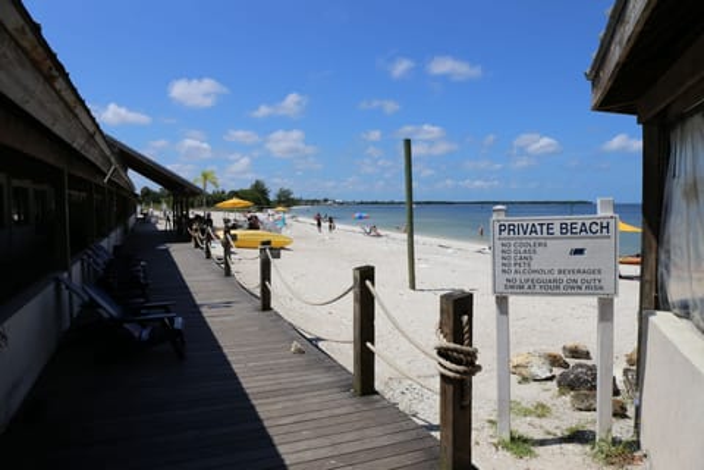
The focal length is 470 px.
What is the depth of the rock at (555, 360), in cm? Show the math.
Edge pixels: (541, 353), (569, 366)
Physical size ≈ 39.8 cm
Apparent size = √((569 − 541)² + (366 − 353)²) = 31 px
Distance from the camera = focal length × physical size / apparent size = 470 × 39.8 / 31 = 603.4 cm
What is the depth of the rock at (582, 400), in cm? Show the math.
Edge pixels: (569, 400), (596, 400)
Physical size ≈ 26.3 cm
Apparent size = 596 − 569 = 27 px
Distance from the camera = focal length × physical size / apparent size = 470 × 26.3 / 27 = 457.8 cm
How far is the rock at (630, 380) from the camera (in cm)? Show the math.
Edge pixels: (630, 366), (630, 398)
Physical size ≈ 30.9 cm
Apparent size = 398 − 366 = 32 px
Distance from the camera = focal length × physical size / apparent size = 470 × 30.9 / 32 = 453.8 cm
